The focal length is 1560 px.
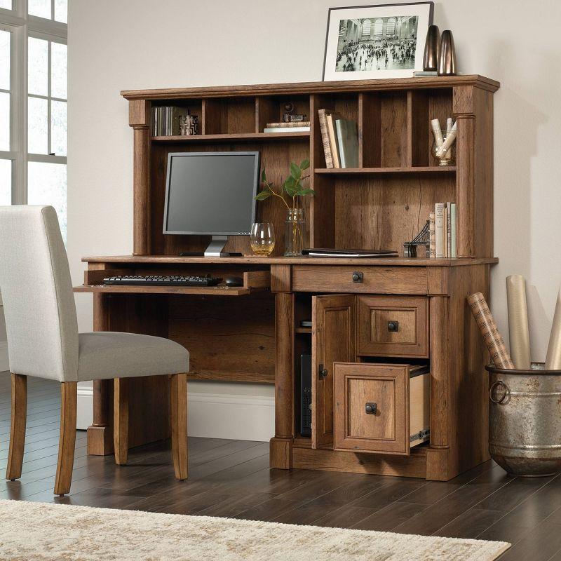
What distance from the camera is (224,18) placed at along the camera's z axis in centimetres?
700

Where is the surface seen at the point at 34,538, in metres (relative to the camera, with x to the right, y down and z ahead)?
(-0.67, 0.70, 4.24)

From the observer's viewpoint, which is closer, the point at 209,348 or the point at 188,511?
the point at 188,511

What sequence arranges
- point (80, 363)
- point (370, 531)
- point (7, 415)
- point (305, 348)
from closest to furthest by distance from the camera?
point (370, 531) → point (80, 363) → point (305, 348) → point (7, 415)

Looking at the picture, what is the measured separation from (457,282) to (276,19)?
1.76 metres

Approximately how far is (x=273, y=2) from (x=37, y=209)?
7.12ft

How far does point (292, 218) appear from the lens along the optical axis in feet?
21.2

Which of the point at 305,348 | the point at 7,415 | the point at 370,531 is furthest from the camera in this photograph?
the point at 7,415

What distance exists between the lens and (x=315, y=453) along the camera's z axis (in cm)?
588

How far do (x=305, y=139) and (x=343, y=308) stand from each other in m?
1.21

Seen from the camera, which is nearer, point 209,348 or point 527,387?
point 527,387

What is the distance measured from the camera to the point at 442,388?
5555mm

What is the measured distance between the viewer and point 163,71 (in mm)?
7189

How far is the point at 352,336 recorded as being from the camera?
5790 millimetres

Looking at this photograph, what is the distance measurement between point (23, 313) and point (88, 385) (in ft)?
6.76

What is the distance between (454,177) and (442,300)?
0.95 m

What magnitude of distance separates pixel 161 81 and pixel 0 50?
12.2 feet

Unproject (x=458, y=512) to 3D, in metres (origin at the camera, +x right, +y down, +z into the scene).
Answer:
(0.54, 0.71, 4.77)

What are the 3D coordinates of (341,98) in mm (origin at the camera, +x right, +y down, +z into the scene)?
(259, -776, 6637)

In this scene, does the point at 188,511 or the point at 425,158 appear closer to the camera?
the point at 188,511

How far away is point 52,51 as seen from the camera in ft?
36.8

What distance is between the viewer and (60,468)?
5073 millimetres

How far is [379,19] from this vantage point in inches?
254
